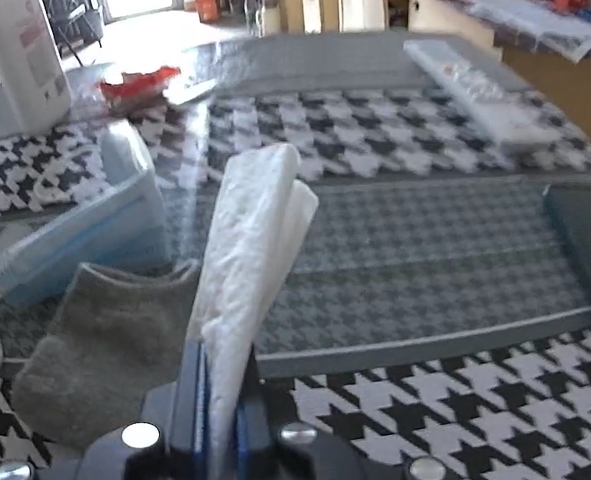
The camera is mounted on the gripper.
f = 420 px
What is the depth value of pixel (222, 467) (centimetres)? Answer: 8.7
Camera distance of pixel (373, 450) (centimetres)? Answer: 14.0
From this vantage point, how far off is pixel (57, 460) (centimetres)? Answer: 13.0
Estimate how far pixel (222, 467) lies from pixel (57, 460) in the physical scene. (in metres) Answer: 0.094
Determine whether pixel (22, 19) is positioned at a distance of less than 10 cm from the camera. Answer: no
